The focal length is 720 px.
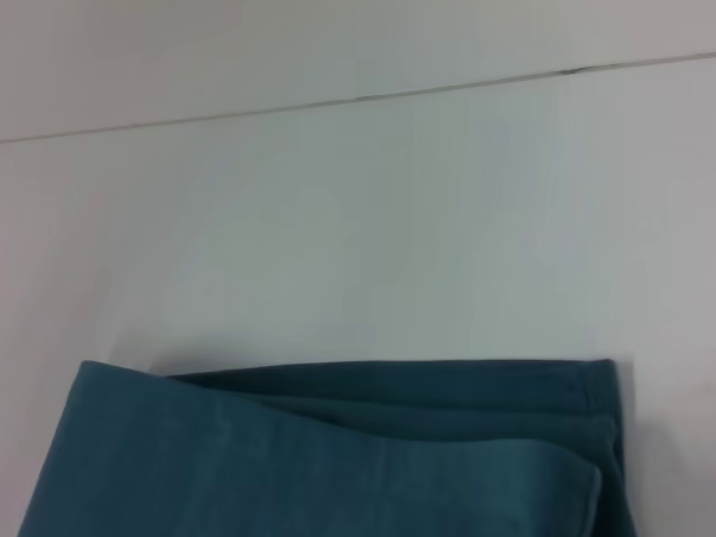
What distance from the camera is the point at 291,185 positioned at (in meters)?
0.39

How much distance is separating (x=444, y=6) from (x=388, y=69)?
4.7 centimetres

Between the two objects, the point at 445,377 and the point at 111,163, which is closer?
the point at 445,377

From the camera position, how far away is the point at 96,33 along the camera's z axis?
582 millimetres

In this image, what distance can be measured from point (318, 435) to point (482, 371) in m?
0.07

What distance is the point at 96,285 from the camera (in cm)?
42.4

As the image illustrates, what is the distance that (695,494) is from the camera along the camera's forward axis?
8.94 inches

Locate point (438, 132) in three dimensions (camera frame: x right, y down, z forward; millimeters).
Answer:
(40, -67, 356)

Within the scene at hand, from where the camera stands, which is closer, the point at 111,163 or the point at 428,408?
the point at 428,408

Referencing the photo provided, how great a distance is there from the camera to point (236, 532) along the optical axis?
0.927ft

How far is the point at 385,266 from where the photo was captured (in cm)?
33.0

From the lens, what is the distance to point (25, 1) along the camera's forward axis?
68.6 cm

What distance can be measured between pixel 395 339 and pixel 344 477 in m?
0.06

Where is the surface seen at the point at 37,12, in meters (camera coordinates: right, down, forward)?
(-0.290, -0.232, 0.661)

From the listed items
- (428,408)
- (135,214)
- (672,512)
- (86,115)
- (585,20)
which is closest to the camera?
(672,512)

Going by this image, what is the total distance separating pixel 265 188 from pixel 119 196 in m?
0.12

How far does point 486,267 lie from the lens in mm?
305

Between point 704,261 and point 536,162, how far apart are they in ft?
0.28

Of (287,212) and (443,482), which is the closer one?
(443,482)

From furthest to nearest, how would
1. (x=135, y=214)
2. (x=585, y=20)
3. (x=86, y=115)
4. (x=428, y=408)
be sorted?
1. (x=86, y=115)
2. (x=135, y=214)
3. (x=585, y=20)
4. (x=428, y=408)

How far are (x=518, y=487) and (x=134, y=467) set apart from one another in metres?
0.17

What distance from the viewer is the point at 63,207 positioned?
483 millimetres

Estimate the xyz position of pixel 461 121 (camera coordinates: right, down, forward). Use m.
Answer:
(0.050, -0.072, 0.352)
